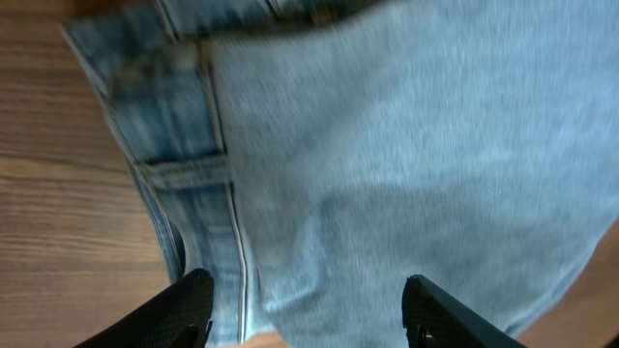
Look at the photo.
Going 4 cm along the direction the fingers point: short of the denim at x=388, y=165 still?
A) Yes
B) No
A) Yes
Give the horizontal offset in the image from the fingertips to the denim at x=388, y=165.
A) 3.8 cm left
B) 3.8 cm right
B) 3.8 cm right
In the image seen by the wrist camera, must the arm shift upward or downward to aim at the denim at x=388, y=165?
A) down
B) up
B) up
